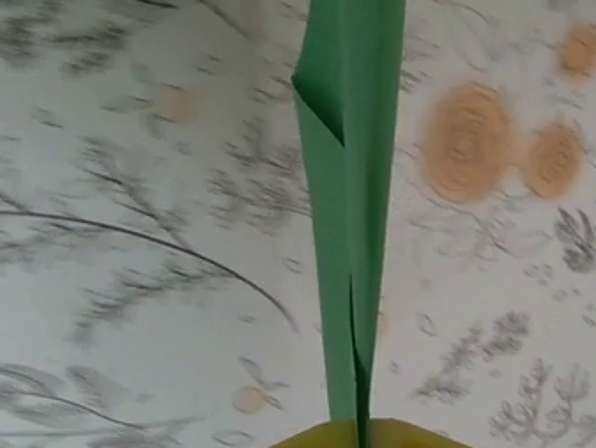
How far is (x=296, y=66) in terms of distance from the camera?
18.4 centimetres

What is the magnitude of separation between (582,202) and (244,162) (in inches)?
5.39

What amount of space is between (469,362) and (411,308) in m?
0.04

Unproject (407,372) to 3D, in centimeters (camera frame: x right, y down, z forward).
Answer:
(3.7, 5.0, 23.3)

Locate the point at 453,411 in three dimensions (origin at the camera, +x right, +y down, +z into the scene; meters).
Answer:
(0.056, 0.067, 0.248)

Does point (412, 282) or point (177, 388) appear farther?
point (412, 282)

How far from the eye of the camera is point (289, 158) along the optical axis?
0.625 ft

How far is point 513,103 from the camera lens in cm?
22.1

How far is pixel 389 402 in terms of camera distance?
233 mm

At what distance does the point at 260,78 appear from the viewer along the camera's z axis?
18.0 cm

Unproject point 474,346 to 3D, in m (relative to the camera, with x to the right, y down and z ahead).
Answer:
(0.063, 0.043, 0.244)

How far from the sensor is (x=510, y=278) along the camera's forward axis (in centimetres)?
24.3

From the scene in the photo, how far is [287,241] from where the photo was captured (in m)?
0.20

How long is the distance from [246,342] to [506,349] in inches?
4.17

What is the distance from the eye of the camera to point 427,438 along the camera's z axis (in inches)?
3.25

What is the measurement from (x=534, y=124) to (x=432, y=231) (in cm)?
5.2

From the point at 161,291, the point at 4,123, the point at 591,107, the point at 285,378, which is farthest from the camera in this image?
the point at 591,107

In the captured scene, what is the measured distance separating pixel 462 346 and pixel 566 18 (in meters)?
0.12

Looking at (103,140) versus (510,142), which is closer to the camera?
(103,140)

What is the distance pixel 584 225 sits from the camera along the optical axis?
0.25 meters

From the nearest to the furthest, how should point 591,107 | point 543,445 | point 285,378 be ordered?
point 285,378 → point 591,107 → point 543,445

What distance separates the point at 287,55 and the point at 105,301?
78 millimetres
